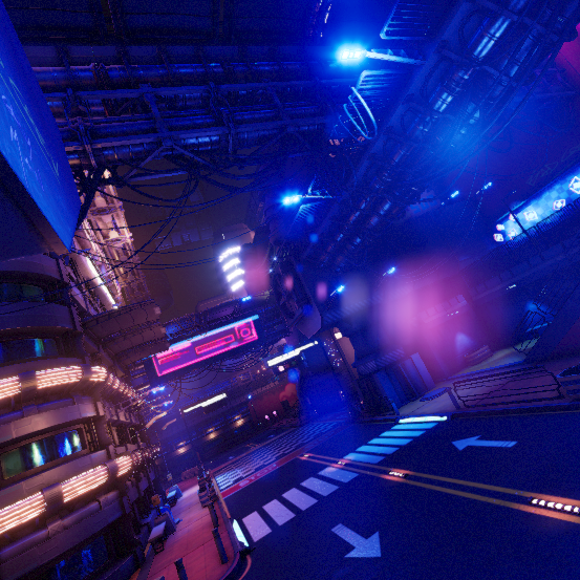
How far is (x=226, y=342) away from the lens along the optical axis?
4150 cm

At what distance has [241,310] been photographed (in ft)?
140

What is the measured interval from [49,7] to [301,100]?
10.2 metres

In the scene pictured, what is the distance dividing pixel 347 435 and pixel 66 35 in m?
25.0

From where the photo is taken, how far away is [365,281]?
25.7m

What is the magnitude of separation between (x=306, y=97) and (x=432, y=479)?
17.3 metres

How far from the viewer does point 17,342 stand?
16.1 metres

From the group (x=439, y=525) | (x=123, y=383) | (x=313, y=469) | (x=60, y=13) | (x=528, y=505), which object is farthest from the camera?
(x=123, y=383)

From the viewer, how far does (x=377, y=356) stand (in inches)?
961

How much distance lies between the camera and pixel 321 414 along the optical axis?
4042cm

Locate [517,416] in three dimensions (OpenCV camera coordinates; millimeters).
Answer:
(8558, 4749, 12287)

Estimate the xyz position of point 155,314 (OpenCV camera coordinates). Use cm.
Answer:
(-922, 165, 2366)

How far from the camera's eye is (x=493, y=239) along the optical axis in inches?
1227

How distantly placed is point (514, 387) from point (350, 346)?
3119cm

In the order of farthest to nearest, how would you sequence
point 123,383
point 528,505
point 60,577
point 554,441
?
point 123,383 > point 60,577 > point 554,441 > point 528,505

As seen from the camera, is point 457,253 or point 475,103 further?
point 457,253

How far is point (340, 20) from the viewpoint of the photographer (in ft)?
53.1

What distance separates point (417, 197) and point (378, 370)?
12556mm

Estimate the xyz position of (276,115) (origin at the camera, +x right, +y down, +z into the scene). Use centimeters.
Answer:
(-55, -748, 1436)

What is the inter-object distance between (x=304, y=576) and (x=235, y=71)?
716 inches

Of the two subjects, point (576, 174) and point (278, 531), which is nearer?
point (278, 531)

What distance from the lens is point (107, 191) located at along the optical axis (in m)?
27.5

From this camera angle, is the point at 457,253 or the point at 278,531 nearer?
the point at 278,531
